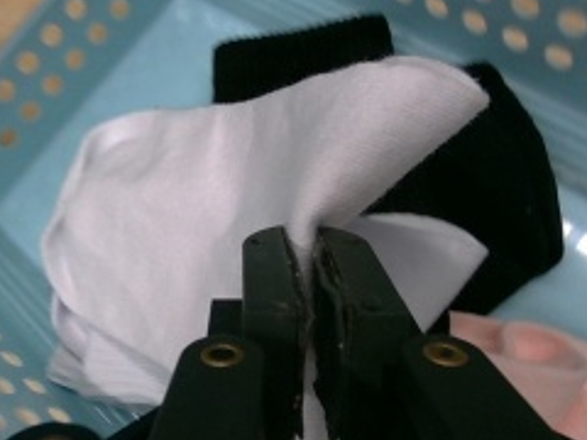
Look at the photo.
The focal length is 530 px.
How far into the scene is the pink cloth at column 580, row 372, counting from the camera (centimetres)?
14.3

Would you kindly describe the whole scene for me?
A dark gripper reaches into a light blue basket with round holes in its sides and pinches a piece of white fabric. Black fabric lies behind the white piece, and some pale pink fabric is partly visible at the lower right.

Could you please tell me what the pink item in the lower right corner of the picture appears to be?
It appears to be a soft, pale pink piece of fabric, possibly a sock, that is only partly in view.

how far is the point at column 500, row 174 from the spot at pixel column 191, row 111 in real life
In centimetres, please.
10.7

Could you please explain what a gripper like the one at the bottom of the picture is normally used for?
It is normally used for grasping, holding and moving objects.

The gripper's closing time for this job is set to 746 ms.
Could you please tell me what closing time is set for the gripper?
The gripper's closing time is set to 746 ms.

